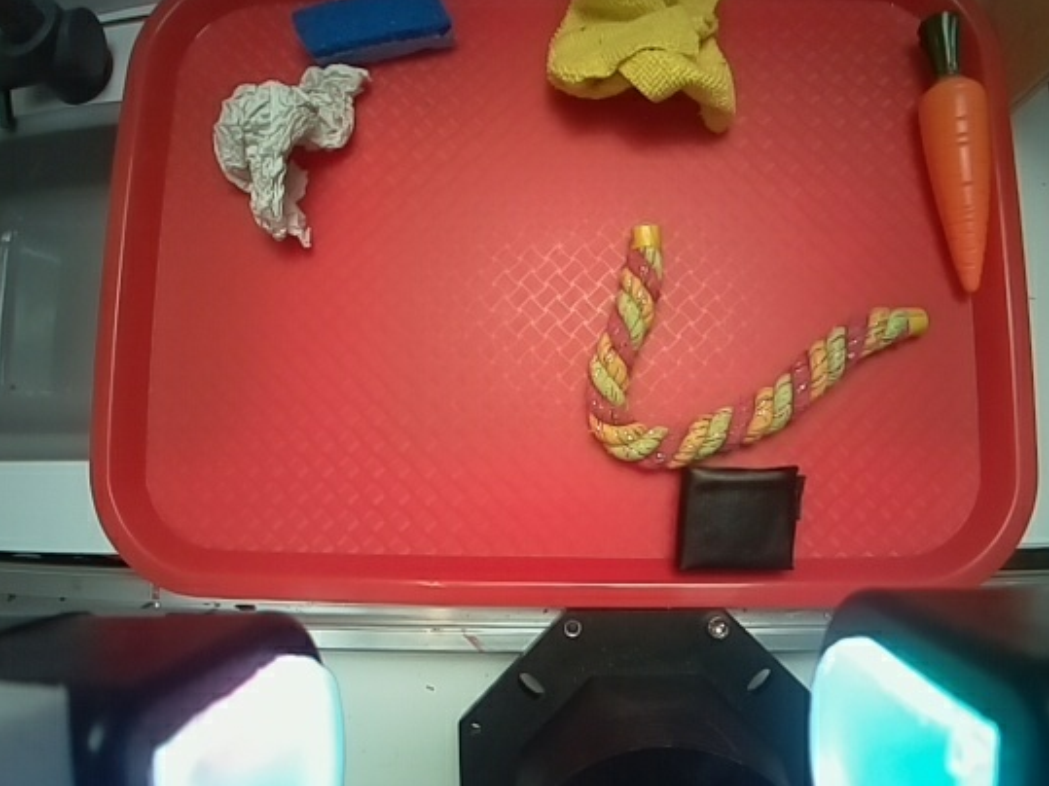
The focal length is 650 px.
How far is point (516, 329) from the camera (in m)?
0.298
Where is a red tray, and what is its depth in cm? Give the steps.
Position in the image: (545, 532)
Endpoints: (106, 277), (1022, 277)
Size in the image = 1022 - 106 = 916 px
Actual size ≈ 42.4 cm
Distance from the camera = focal length × actual size / size in the image = 650 × 42.4 / 916 = 30.1 cm
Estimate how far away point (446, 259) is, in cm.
30.2
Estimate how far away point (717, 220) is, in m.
0.298
